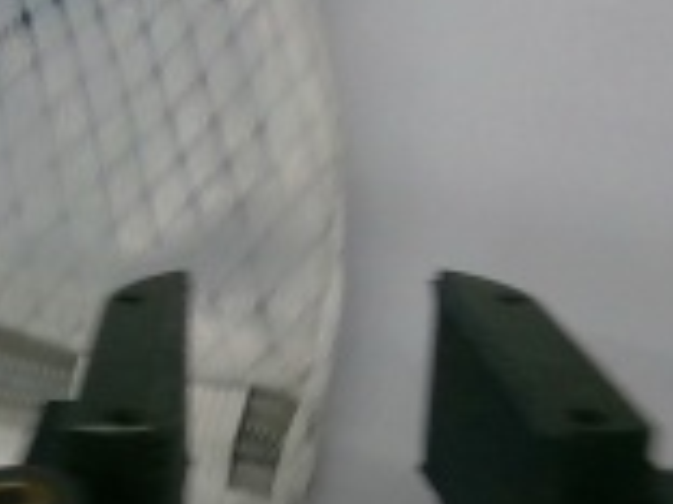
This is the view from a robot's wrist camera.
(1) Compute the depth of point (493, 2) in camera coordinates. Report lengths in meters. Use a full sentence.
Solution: The z-distance from the camera to point (493, 2) is 0.18 meters.
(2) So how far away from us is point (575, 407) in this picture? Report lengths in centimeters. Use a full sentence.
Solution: The distance between the lens and point (575, 407) is 8 centimeters.
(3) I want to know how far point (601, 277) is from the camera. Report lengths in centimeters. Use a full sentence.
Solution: In camera coordinates, point (601, 277) has a depth of 14 centimeters.
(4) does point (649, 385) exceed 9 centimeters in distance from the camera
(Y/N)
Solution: Y
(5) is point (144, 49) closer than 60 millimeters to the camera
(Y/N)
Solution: N
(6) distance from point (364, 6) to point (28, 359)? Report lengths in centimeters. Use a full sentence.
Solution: Going straight from point (364, 6) to point (28, 359) covers 10 centimeters.
